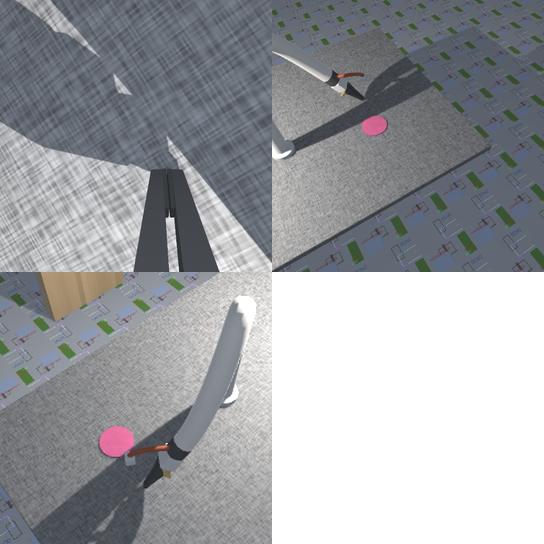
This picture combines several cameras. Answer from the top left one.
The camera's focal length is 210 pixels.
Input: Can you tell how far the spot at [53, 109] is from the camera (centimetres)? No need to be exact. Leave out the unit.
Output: 15
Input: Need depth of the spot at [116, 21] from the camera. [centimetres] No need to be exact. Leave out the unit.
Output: 14
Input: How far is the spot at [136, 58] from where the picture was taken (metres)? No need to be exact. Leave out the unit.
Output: 0.14
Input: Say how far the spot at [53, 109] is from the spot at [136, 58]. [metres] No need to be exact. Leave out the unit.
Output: 0.07
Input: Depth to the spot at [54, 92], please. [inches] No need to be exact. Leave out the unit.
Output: 6
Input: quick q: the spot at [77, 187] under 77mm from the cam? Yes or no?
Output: no
